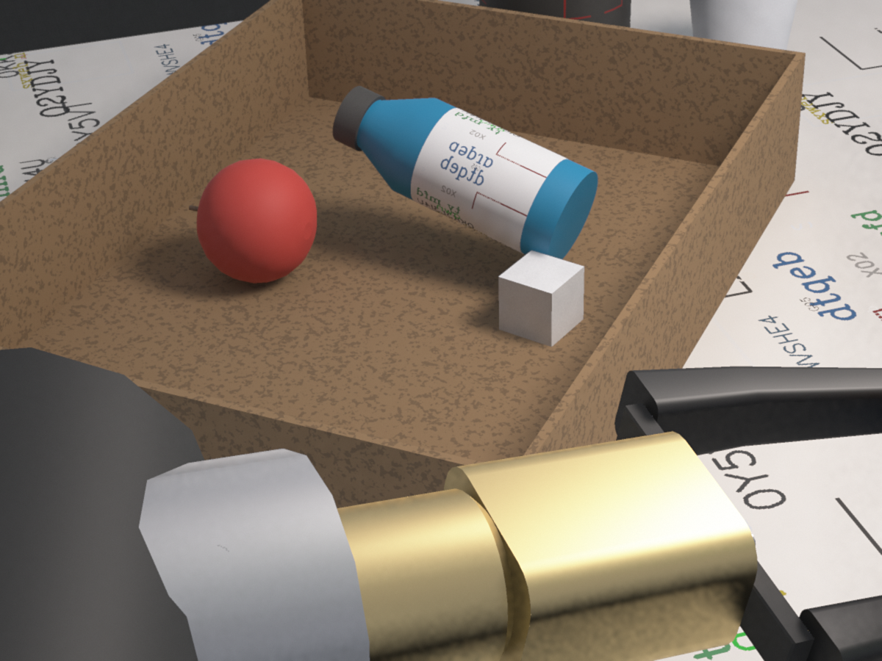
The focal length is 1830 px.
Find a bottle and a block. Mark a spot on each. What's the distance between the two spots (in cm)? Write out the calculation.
Bottle: pixel (470, 170), depth: about 87.1 cm
Block: pixel (541, 298), depth: about 84.4 cm
Gap in the image plane: about 6.9 cm
Depth gap = 87.1 - 84.4 = 2.7 cm
Straight-line distance = sqrt(gap in the image plane^2 + depth gap^2) = sqrt(6.9^2 + 2.7^2) = 7.4 cm
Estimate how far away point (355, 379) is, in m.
0.836
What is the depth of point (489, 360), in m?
0.846
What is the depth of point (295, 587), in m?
0.368
